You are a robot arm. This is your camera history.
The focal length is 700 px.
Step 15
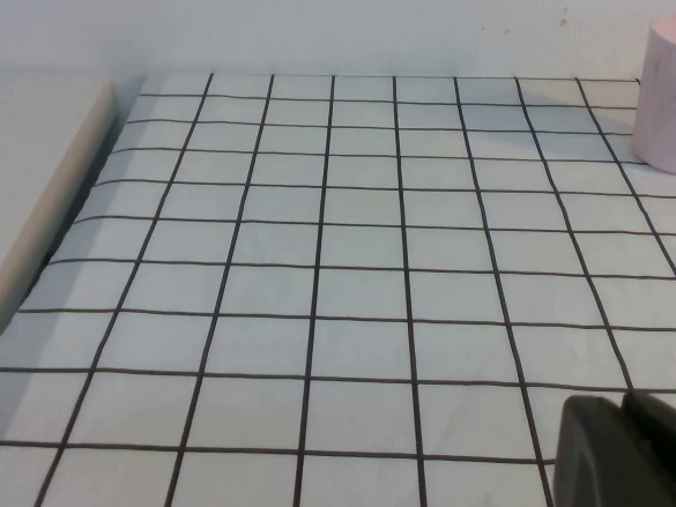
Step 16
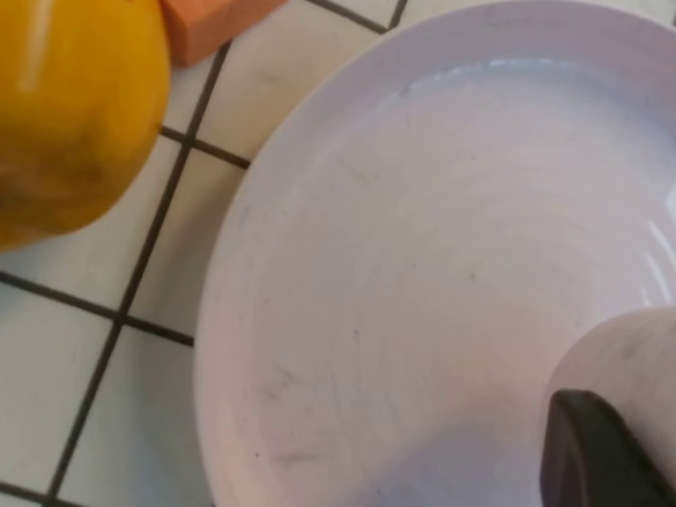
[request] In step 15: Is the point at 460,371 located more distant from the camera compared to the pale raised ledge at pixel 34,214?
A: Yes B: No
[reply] B
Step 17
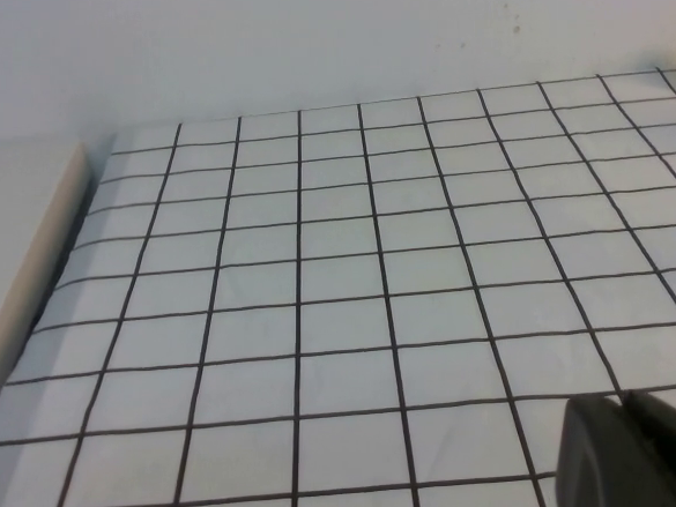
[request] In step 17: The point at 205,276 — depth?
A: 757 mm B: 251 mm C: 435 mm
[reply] C
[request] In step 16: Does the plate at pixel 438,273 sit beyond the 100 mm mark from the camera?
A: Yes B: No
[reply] A
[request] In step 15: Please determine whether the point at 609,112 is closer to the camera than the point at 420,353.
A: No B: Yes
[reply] A
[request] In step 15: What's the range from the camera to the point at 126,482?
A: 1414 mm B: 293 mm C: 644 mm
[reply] B
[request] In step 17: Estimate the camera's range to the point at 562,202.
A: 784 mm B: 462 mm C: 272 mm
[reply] B
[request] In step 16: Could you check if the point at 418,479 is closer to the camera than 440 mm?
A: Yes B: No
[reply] A
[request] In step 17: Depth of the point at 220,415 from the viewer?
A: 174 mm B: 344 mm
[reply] B
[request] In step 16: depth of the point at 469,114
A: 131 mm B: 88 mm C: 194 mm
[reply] C
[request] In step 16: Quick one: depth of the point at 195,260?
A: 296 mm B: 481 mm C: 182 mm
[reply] C
